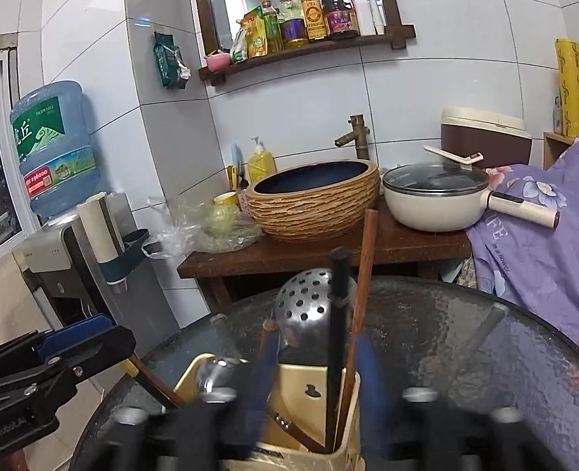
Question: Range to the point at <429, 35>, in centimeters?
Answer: Roughly 79.2 cm.

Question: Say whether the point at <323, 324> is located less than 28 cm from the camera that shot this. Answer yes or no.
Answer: Yes.

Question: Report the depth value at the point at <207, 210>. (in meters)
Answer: Close to 0.894 m.

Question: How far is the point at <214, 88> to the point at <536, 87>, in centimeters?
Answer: Straight line: 125.1 cm.

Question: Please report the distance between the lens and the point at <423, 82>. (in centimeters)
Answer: Its depth is about 87.3 cm.

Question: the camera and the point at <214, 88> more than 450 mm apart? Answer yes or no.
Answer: Yes.

